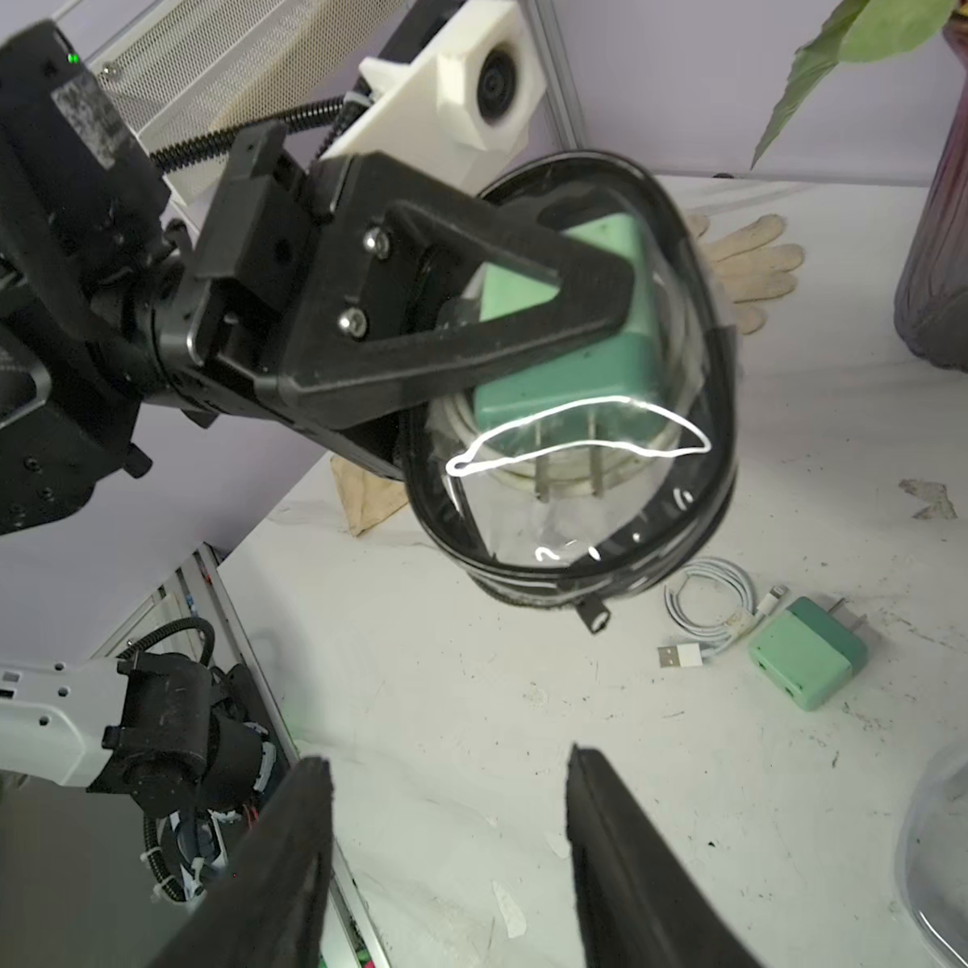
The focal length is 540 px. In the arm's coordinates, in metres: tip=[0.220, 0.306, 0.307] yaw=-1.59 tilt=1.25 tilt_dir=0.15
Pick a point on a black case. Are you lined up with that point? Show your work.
Black case: pixel (567, 519)
Where the gripper would land if it went straight down: (694, 941)
Gap right in the picture: about 0.028 m (as if seen from straight overhead; perspective puts the point's pixel left of the landing spot)
Gap up in the picture: about 0.046 m
Picture right, in the arm's axes = (cos(yaw), sin(yaw)) = (cos(-1.59), sin(-1.59)) = (-0.019, -1.000)
Picture up, in the arm's axes = (-sin(yaw), cos(yaw)) = (1.000, -0.019)
Move = gap right * picture right + gap up * picture up = 0.028 * (-0.019, -1.000) + 0.046 * (1.000, -0.019) = (0.045, -0.029) m
Goal = tip + move = (0.220, 0.306) + (0.045, -0.029) = (0.265, 0.277) m
Length of the move = sqrt(0.045^2 + (-0.029)^2) = 0.054 m
Lined up (within 0.02 m)? 0.054 >= 0.02, so no
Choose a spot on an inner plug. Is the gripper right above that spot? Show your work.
Inner plug: pixel (567, 394)
Where the gripper would land if it went straight down: (694, 941)
Gap right in the picture: about 0.036 m (as if seen from straight overhead; perspective puts the point's pixel left of the landing spot)
Gap up in the picture: about 0.064 m
Picture right, in the arm's axes = (cos(yaw), sin(yaw)) = (cos(-1.59), sin(-1.59)) = (-0.019, -1.000)
Picture up, in the arm's axes = (-sin(yaw), cos(yaw)) = (1.000, -0.019)
Move = gap right * picture right + gap up * picture up = 0.036 * (-0.019, -1.000) + 0.064 * (1.000, -0.019) = (0.063, -0.037) m
Goal = tip + move = (0.220, 0.306) + (0.063, -0.037) = (0.283, 0.269) m
Length of the move = sqrt(0.063^2 + (-0.037)^2) = 0.073 m
Lined up (within 0.02 m)? 0.073 >= 0.02, so no
